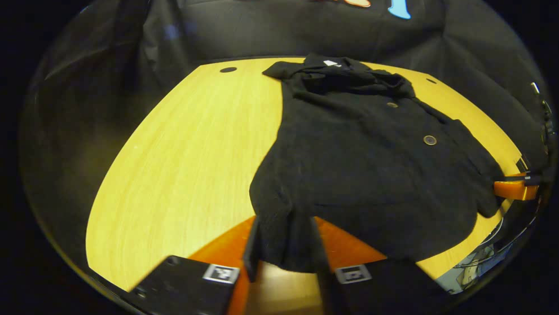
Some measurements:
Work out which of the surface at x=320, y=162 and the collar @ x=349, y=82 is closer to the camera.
The closer one is the surface at x=320, y=162.
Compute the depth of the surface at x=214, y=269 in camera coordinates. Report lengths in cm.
6.7 centimeters, roughly.
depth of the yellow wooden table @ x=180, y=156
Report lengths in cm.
It's roughly 19.7 centimeters from the lens.
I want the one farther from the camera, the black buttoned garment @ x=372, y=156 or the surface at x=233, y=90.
The surface at x=233, y=90 is further.
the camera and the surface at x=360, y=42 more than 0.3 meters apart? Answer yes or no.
yes
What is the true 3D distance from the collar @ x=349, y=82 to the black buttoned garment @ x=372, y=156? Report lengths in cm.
Just about 19.3 centimeters.
